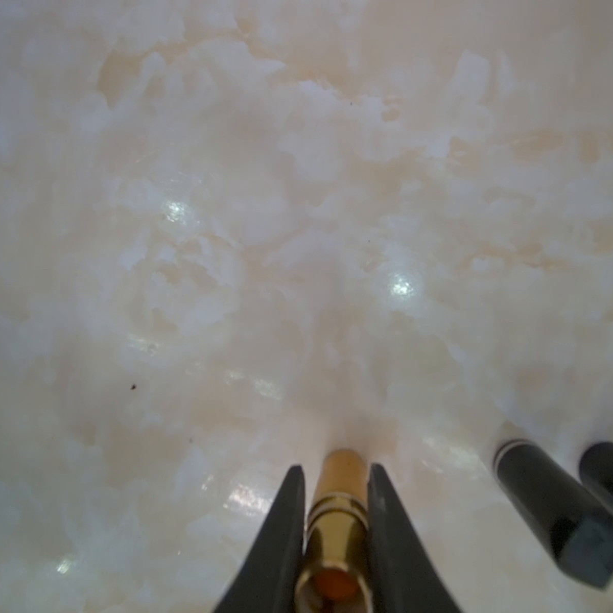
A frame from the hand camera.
The lipstick located at (336, 519) lies at roughly 85 mm from the camera.
